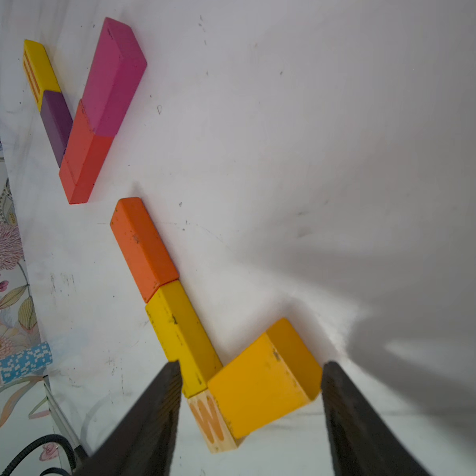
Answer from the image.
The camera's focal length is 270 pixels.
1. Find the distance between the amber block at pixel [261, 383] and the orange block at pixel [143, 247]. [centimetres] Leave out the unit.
9.8
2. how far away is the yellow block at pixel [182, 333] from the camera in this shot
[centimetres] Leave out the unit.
14.8
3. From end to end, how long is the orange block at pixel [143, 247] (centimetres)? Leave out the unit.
5.8
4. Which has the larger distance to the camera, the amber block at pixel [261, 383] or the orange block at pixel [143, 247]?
orange block
